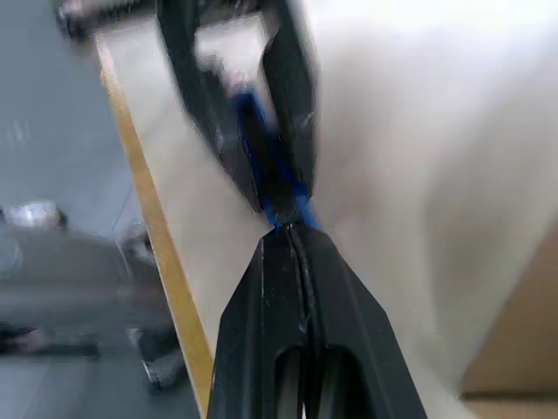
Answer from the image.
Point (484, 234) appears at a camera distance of 11.7 cm.
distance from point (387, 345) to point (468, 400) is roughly 5.6 cm
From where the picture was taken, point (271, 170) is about 11.5 cm away.
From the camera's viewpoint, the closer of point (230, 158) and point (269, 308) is point (269, 308).
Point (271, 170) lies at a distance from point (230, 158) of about 1.9 cm.
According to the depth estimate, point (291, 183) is 11.3 cm from the camera.
